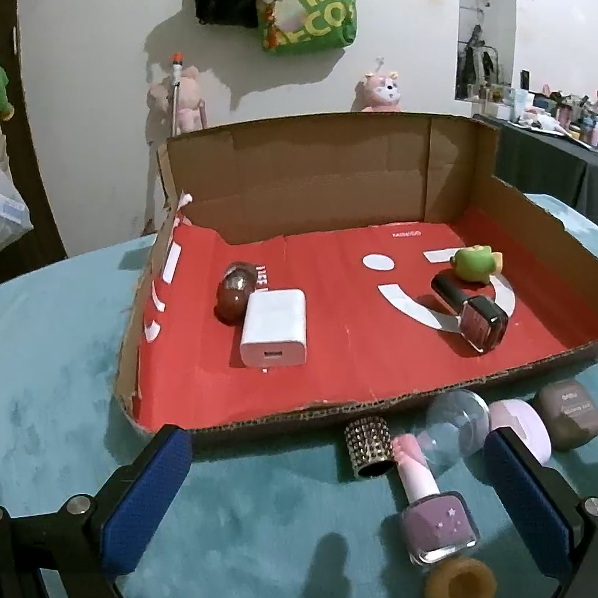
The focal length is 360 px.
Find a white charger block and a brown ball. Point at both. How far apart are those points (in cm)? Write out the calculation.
White charger block: at (275, 317), depth: about 25.4 cm
Brown ball: at (230, 301), depth: about 27.7 cm
Offset across the image: about 4.3 cm
Depth offset = 27.7 - 25.4 = 2.3 cm
Total distance = sqrt(offset across the image^2 + depth offset^2) = sqrt(4.3^2 + 2.3^2) = 4.9 cm
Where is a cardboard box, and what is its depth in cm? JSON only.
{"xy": [281, 179], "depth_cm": 35.2}
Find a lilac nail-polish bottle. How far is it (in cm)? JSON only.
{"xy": [439, 528], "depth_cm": 15.1}
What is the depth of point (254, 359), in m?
0.245
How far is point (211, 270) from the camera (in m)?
0.326
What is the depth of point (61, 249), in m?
1.212
